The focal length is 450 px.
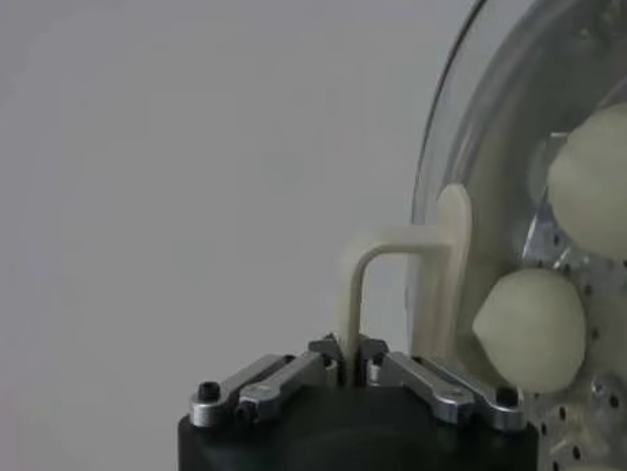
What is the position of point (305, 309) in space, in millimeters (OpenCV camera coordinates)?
(-9, 94, 586)

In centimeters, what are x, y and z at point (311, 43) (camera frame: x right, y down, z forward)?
(-0.2, -22.1, 52.0)

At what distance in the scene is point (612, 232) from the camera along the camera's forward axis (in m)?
0.20

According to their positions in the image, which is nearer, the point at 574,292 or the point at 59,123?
the point at 574,292

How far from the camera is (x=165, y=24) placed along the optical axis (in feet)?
1.65

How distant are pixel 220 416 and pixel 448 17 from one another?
53.0 cm

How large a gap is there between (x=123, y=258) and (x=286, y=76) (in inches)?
11.35

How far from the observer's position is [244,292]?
1.875 ft

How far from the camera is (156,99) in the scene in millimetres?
515

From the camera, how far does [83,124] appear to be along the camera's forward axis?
51.2 centimetres

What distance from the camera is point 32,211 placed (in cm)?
52.3

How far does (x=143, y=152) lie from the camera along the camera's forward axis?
52.4 cm

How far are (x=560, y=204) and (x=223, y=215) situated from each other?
402 mm

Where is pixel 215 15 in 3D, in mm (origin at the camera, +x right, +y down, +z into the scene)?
(-109, -244, 504)

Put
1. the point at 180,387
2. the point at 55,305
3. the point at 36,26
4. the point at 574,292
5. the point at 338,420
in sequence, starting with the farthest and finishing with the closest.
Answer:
the point at 180,387 → the point at 55,305 → the point at 36,26 → the point at 574,292 → the point at 338,420

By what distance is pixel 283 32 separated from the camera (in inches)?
20.26

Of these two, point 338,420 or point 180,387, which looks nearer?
point 338,420

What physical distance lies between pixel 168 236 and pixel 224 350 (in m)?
0.16

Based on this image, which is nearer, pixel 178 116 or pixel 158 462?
pixel 178 116

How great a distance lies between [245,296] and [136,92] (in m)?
0.27

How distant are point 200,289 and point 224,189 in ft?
0.42

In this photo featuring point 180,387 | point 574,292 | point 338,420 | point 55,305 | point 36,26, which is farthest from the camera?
point 180,387

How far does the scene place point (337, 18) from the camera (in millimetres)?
517
